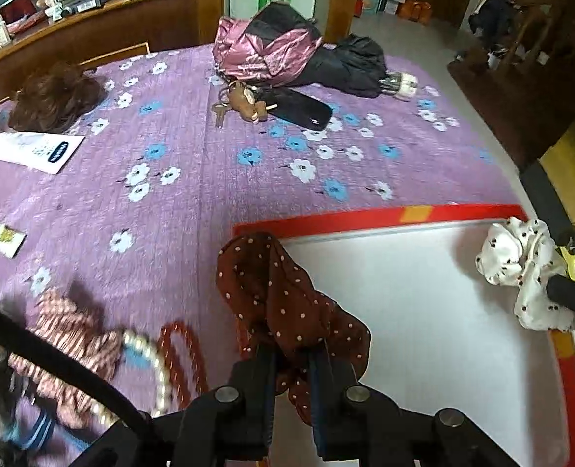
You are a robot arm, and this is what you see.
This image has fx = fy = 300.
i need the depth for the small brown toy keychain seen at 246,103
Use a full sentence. The small brown toy keychain seen at 246,103 has a depth from the camera of 0.292 m.
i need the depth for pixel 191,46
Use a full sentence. Pixel 191,46 has a depth from the camera of 0.513 m.
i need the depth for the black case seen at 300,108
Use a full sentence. The black case seen at 300,108 has a depth from the camera of 0.295 m.
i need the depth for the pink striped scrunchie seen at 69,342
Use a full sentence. The pink striped scrunchie seen at 69,342 has a depth from the camera of 0.141 m.
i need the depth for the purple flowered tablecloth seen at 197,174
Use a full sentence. The purple flowered tablecloth seen at 197,174 has a depth from the camera of 0.256 m.
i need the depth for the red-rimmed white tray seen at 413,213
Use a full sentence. The red-rimmed white tray seen at 413,213 has a depth from the camera of 0.218 m.
